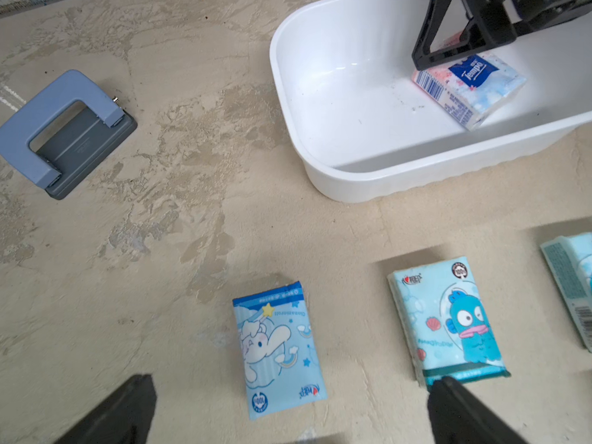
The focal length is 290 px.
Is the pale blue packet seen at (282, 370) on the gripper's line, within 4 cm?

no

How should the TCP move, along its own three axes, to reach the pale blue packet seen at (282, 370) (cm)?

left by 0.7 cm, then down by 7.4 cm, then forward by 6.5 cm

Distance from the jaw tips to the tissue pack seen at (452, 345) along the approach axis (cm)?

approx. 6.8 cm

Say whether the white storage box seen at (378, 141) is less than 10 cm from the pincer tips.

no

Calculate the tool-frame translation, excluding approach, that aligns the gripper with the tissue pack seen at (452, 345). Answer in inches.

right by 3.9 in, then down by 2.3 in

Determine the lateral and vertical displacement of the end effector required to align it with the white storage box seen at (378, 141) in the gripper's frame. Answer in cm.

right by 7.6 cm, then up by 3.2 cm

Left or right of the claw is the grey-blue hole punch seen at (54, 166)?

left

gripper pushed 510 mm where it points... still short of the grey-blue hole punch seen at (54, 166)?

no

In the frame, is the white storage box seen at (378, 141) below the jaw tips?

no

